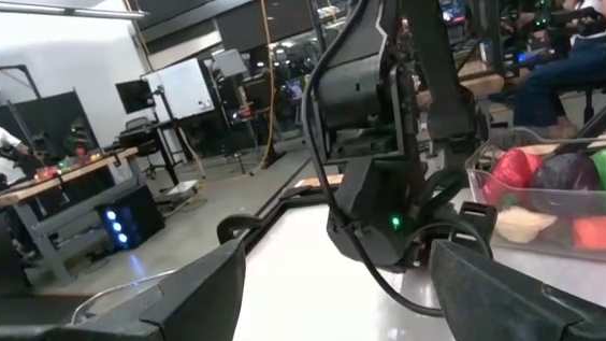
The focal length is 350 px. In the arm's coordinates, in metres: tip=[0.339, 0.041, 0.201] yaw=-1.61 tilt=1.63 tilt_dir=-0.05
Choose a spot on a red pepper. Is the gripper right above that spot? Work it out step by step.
Red pepper: pixel (604, 232)
Where the gripper would land: below the image
Gap right in the image ~ 0.249 m
Gap up in the image ~ 0.209 m
Image right, in the arm's axes = (cos(yaw), sin(yaw)) = (cos(-1.61), sin(-1.61)) = (-0.039, -0.999)
Image up, in the arm's axes = (-sin(yaw), cos(yaw)) = (0.999, -0.039)
Move = gap right * image right + gap up * image up = 0.249 * (-0.039, -0.999) + 0.209 * (0.999, -0.039) = (0.199, -0.257) m
Target = tip + move = (0.339, 0.041) + (0.199, -0.257) = (0.538, -0.216) m
Length of the move = sqrt(0.199**2 + (-0.257)**2) = 0.325 m
Lined up (within 0.02 m)? 0.325 >= 0.02, so no
